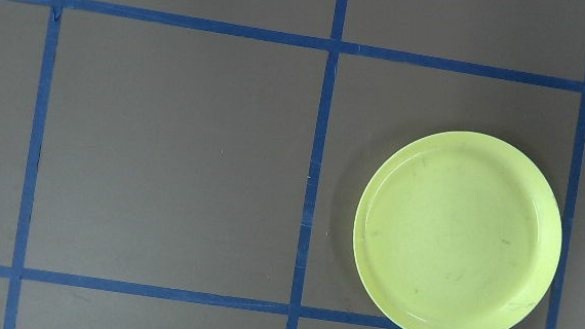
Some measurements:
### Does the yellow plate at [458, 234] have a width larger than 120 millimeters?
yes

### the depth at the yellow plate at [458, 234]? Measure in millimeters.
426 millimeters

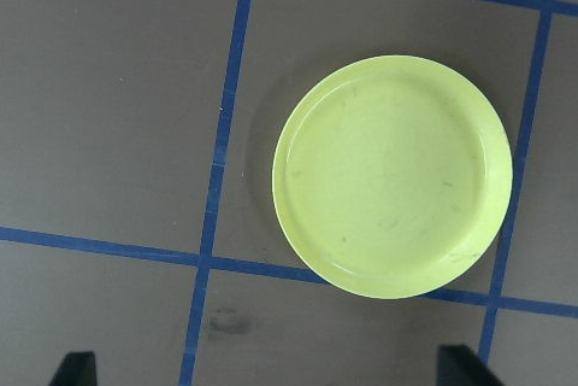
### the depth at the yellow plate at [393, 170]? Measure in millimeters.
434 millimeters

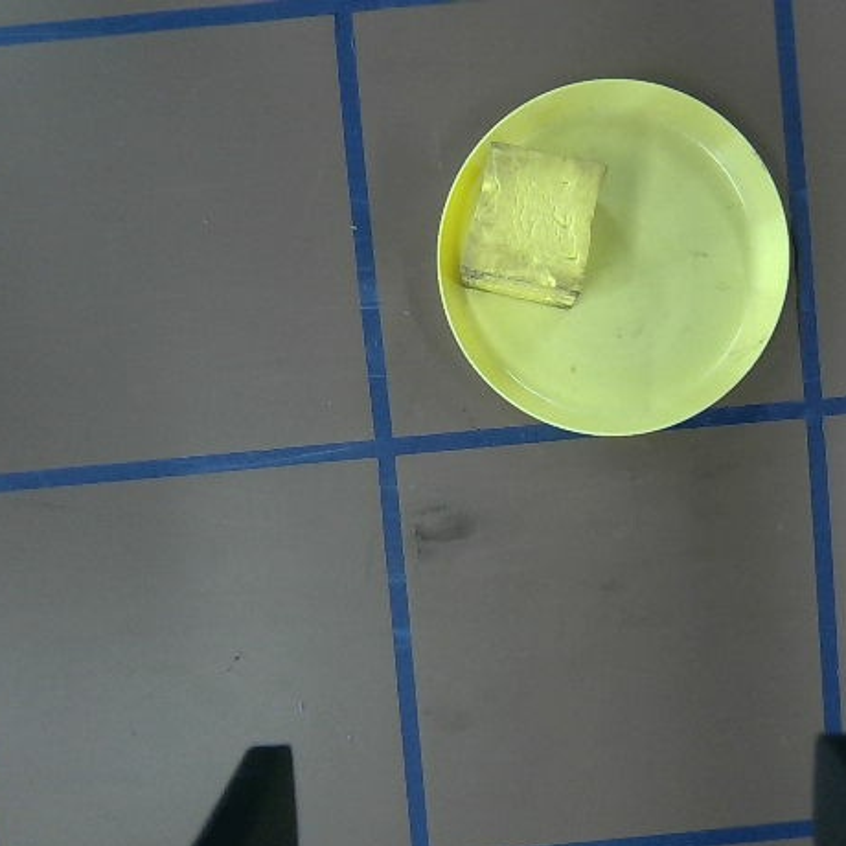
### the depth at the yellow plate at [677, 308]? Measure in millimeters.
460 millimeters

